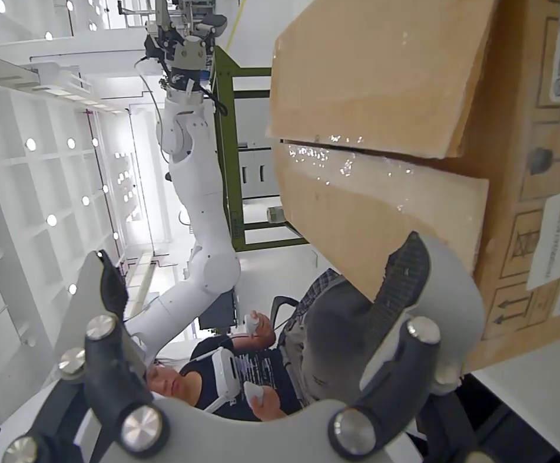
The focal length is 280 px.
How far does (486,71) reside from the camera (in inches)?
4.63

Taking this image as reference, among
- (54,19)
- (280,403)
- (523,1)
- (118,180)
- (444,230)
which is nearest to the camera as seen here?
(523,1)

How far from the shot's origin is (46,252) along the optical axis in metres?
4.818

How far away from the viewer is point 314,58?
0.250 m

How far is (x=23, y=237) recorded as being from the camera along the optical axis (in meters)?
4.389

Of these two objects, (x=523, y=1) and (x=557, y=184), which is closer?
(x=523, y=1)

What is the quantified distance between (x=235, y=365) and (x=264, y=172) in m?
1.461

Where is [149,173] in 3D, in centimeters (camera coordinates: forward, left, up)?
(680.1, 332.3, 144.9)

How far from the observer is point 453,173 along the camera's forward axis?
14.5 cm

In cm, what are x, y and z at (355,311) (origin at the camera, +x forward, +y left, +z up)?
(73.1, -18.8, -20.8)

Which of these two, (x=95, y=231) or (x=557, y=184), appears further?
(x=95, y=231)

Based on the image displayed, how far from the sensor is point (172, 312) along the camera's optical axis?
0.585 m

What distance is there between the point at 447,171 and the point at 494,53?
0.179 ft

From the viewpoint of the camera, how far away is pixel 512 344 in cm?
15.8

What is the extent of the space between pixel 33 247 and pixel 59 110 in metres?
3.166

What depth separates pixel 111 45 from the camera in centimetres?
490.4

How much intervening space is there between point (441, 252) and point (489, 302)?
7.7 centimetres

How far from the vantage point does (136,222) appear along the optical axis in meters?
7.110

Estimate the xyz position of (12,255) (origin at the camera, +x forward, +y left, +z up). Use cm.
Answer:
(418.8, 448.0, -40.4)

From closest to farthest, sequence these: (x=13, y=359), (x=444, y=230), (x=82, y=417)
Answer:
(x=82, y=417) < (x=444, y=230) < (x=13, y=359)

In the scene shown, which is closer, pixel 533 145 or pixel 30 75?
pixel 533 145

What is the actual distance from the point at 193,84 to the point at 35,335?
242.21 inches

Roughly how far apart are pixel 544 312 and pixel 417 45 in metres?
0.160
